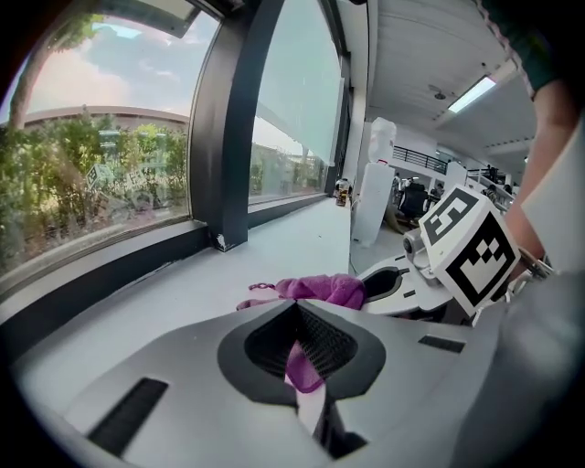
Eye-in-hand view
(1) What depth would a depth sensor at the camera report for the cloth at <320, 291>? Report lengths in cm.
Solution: 15.2 cm.
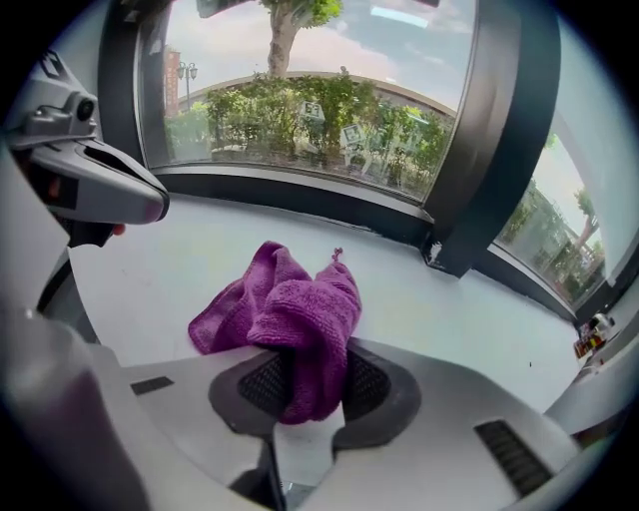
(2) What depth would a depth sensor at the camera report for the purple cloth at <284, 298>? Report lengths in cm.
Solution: 8.3 cm.
